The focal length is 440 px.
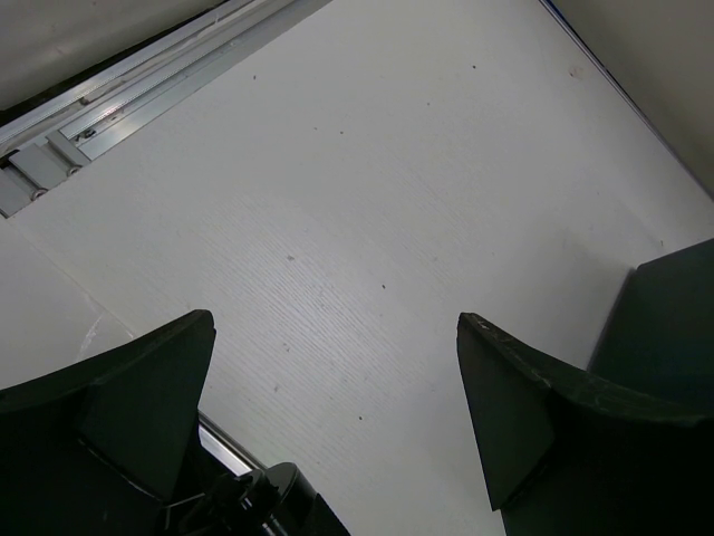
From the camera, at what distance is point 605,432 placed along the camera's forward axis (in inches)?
2.46

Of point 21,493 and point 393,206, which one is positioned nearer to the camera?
point 21,493

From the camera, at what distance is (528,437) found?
9.0cm

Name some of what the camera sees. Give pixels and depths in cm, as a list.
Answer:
- metal rail (133, 101): 35.1 cm

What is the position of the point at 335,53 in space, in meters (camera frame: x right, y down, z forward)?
(-0.013, -0.221, 0.439)

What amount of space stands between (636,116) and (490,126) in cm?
31.2

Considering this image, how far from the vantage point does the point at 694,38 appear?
0.599 meters

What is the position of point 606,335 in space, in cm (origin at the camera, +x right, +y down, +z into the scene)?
(28.6, 7.0, 48.2)

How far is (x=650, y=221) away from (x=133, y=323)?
638 millimetres

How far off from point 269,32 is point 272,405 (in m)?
0.343

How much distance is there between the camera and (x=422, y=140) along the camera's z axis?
1.497 ft

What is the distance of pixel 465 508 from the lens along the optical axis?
366 mm

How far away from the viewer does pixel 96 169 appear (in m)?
0.318

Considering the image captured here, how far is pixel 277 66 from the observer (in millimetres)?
406

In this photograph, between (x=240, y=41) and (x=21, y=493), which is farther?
(x=240, y=41)

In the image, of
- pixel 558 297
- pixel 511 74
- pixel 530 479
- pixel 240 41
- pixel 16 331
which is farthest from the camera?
pixel 511 74

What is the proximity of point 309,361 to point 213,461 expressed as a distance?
0.322ft

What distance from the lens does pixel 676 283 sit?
1.491ft
